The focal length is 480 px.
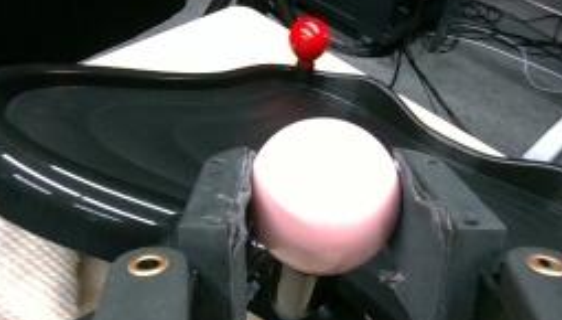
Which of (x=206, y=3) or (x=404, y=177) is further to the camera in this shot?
(x=206, y=3)

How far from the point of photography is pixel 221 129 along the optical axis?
0.23 meters

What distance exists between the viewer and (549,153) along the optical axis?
1.44 metres

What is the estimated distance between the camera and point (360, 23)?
171.8 centimetres

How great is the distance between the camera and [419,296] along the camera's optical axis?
83 millimetres

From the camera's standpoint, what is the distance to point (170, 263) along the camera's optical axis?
2.68 inches

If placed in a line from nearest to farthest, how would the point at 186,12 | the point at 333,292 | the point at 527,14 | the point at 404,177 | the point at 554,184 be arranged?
the point at 404,177
the point at 333,292
the point at 554,184
the point at 186,12
the point at 527,14

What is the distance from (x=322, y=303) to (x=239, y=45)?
1.682 ft

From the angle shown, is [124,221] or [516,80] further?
[516,80]

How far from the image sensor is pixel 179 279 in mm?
65

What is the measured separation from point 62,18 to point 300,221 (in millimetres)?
1279

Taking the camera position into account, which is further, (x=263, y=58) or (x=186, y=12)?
(x=186, y=12)

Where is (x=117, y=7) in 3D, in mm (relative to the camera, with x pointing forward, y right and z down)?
(1315, -451, -420)

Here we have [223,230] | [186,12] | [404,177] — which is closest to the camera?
[223,230]

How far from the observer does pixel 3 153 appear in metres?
0.12

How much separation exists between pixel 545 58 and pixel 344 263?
2094 millimetres

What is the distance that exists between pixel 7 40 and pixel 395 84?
3.837 ft

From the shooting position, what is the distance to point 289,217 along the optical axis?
87mm

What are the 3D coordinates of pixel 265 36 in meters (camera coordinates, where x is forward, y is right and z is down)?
(0.611, -0.020, -0.158)

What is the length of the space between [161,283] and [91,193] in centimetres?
5.4

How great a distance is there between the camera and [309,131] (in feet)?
0.32

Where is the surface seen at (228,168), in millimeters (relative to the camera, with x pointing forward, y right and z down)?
(93, -10, 2)
